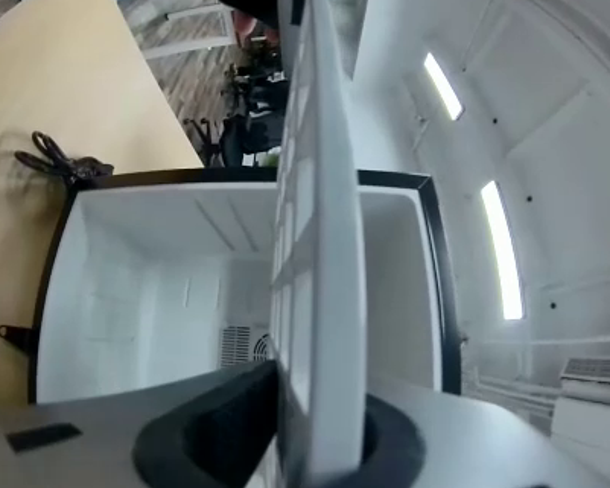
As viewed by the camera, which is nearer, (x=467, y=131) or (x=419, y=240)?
(x=419, y=240)

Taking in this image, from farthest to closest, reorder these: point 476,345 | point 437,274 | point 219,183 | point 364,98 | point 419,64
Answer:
point 364,98, point 419,64, point 476,345, point 219,183, point 437,274

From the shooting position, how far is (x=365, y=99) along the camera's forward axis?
400.1 centimetres

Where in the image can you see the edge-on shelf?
(326, 233)

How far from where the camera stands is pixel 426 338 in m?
0.188

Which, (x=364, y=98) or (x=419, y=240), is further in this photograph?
(x=364, y=98)

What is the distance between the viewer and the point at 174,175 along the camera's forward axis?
224 mm

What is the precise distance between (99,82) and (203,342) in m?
0.477

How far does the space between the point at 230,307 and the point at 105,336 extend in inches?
7.99

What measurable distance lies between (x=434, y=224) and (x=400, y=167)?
149.73 inches

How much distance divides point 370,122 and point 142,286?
439.0 cm

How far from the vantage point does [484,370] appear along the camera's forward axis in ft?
6.693

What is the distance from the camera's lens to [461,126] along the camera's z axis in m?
2.583

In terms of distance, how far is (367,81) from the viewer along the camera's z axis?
3.857 m

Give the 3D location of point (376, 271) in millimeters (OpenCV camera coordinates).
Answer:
(95, 36, 299)

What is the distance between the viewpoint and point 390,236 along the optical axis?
0.879ft

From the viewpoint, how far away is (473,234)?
2523 mm

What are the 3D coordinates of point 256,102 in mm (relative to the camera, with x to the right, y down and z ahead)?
(-712, -2144, 3092)
